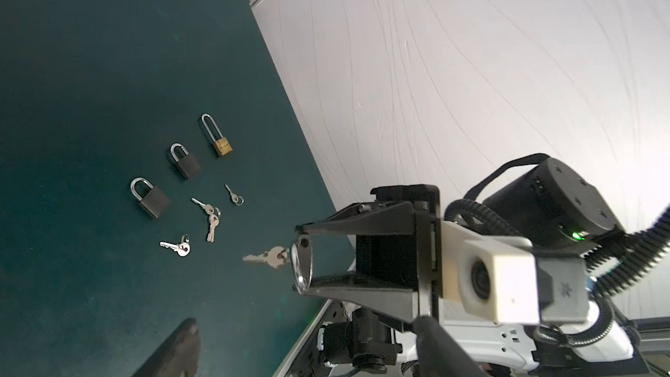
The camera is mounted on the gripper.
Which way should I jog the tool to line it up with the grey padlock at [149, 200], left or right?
left

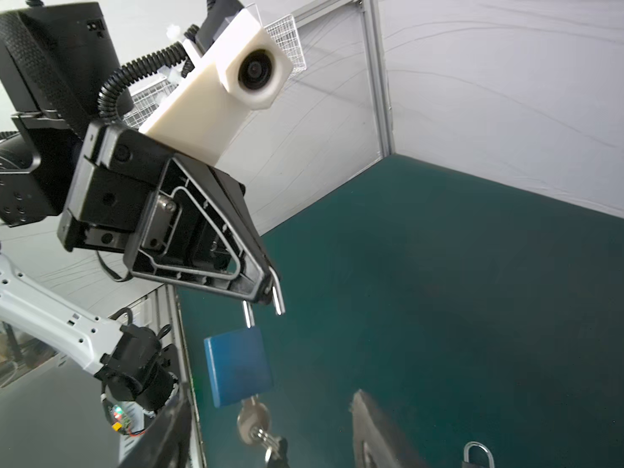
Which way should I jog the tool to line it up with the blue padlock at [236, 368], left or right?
left

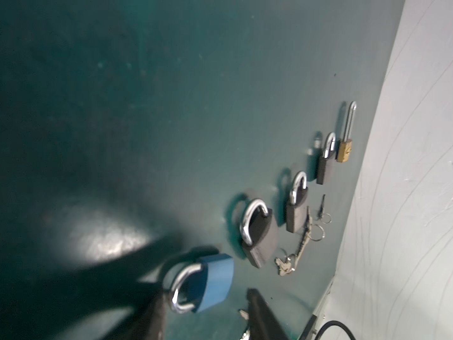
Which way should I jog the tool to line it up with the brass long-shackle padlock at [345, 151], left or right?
right

